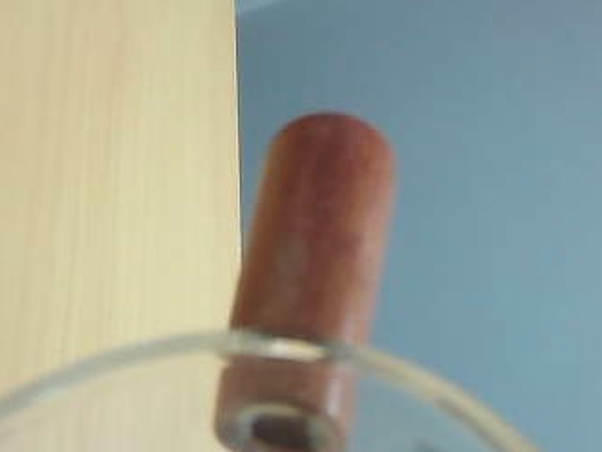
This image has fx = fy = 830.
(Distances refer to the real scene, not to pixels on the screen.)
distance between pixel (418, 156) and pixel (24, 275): 1.66 metres
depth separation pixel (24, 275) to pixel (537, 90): 1.52 metres
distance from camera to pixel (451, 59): 2.16 metres
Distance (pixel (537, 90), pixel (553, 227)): 0.38 metres
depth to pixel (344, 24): 2.39 metres
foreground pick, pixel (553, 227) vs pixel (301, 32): Pixel (553, 227)
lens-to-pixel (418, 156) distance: 2.07 metres
